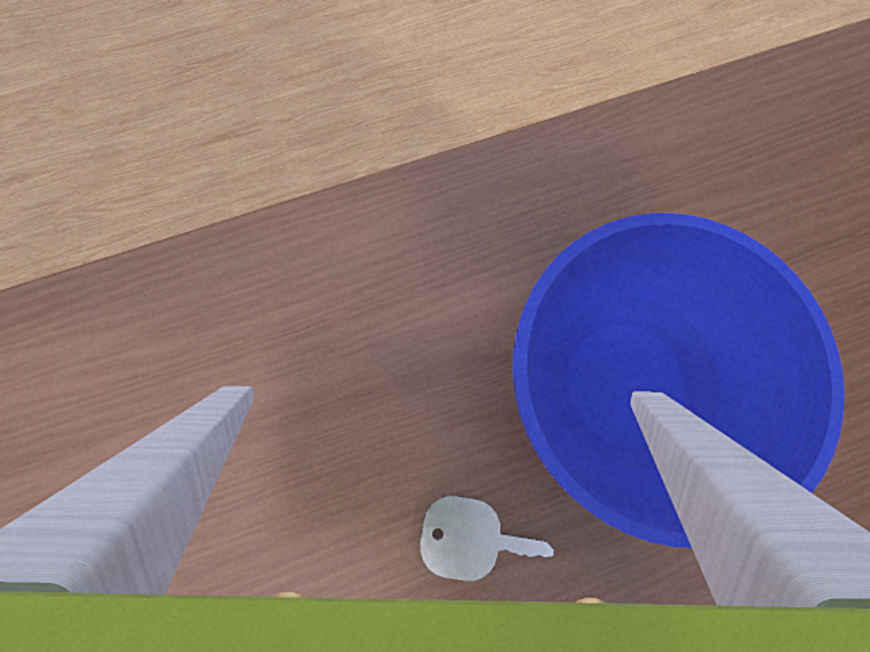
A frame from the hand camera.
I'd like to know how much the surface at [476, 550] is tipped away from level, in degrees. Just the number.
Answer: 0
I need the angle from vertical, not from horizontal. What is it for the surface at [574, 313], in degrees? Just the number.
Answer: 41
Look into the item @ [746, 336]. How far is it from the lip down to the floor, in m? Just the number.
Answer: 0.040
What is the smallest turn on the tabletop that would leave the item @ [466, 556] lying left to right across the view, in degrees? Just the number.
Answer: 9
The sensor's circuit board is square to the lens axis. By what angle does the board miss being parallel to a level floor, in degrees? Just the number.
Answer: 12
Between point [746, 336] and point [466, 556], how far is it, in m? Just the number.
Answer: 0.122
